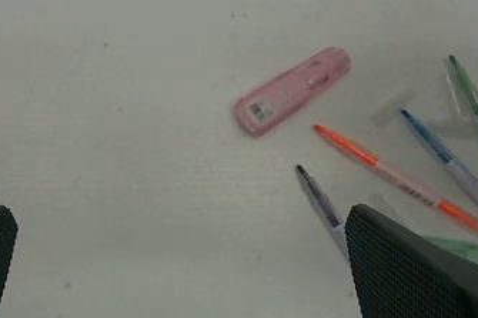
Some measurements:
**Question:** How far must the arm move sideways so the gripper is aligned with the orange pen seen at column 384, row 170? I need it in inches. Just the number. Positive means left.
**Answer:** -4.9

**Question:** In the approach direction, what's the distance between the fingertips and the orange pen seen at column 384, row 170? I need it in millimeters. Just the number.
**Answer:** 148

